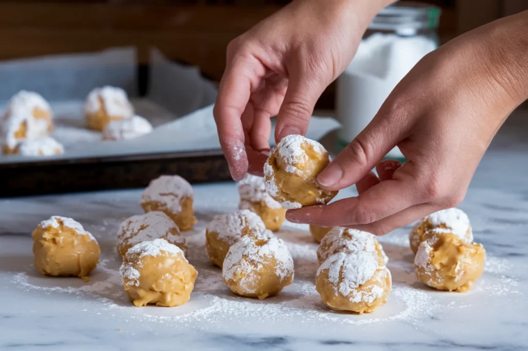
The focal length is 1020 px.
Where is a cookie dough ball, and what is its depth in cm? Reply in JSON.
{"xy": [157, 274], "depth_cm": 53.2}
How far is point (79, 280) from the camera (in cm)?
57.2
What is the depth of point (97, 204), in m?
0.700
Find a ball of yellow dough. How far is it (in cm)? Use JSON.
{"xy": [353, 282], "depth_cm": 52.3}
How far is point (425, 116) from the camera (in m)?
0.491
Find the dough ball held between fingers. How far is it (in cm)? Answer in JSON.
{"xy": [297, 172], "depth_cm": 52.5}
